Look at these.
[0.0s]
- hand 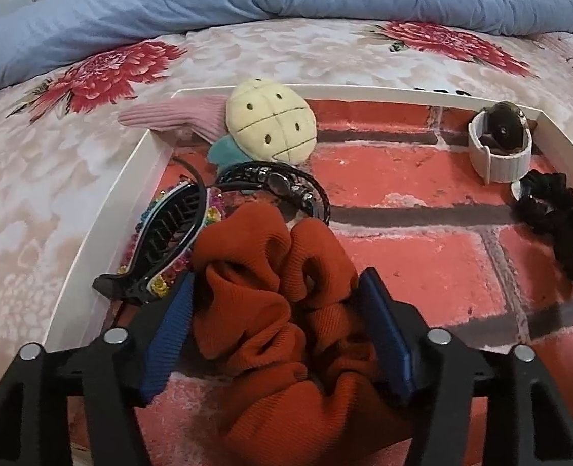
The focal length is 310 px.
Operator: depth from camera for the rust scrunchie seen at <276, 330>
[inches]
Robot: 4.0
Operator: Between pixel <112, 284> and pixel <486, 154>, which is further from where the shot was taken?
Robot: pixel <486, 154>
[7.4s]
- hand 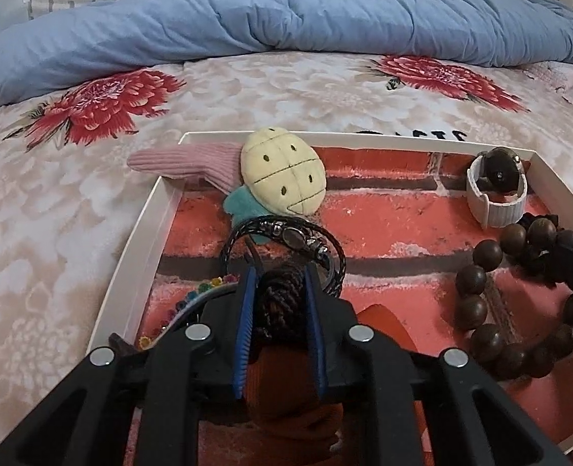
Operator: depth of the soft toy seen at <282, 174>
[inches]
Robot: 7.0
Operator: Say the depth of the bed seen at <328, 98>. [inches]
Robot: 13.7
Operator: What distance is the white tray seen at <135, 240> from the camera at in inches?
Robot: 5.9
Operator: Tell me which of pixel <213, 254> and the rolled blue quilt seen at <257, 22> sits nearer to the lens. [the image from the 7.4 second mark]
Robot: pixel <213, 254>
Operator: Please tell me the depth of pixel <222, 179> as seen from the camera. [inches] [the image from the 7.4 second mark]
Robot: 7.1
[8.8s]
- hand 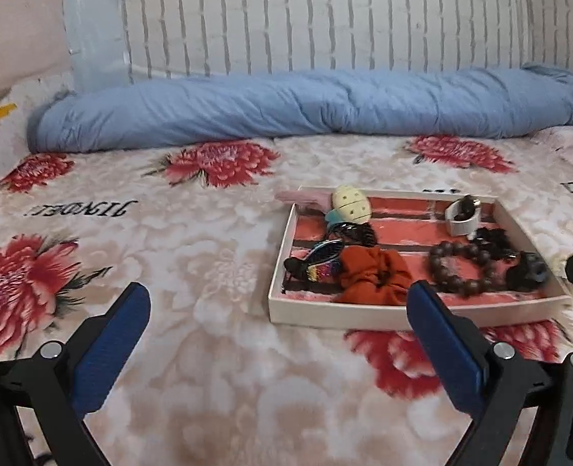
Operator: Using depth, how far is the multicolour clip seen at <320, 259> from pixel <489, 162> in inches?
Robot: 22.0
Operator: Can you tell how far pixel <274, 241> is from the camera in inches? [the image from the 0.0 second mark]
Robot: 4.2
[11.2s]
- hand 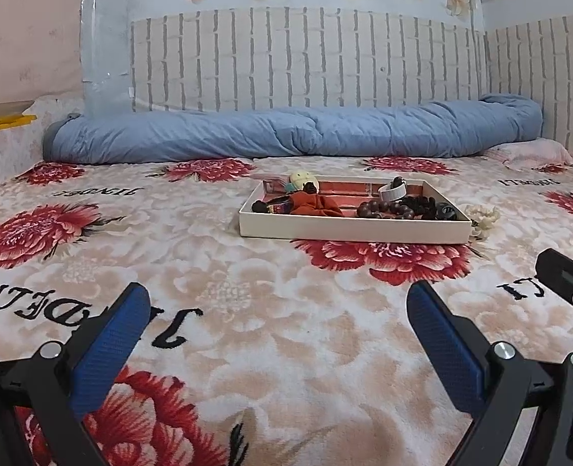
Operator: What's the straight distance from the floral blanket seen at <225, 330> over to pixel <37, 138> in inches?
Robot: 43.8
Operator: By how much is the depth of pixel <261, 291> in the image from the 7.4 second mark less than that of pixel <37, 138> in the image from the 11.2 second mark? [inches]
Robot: 28.6
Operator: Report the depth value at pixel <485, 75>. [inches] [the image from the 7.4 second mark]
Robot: 20.1
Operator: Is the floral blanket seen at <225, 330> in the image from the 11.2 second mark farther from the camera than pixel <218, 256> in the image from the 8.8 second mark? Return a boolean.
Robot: false
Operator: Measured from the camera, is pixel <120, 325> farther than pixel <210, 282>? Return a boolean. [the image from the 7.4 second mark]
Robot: false
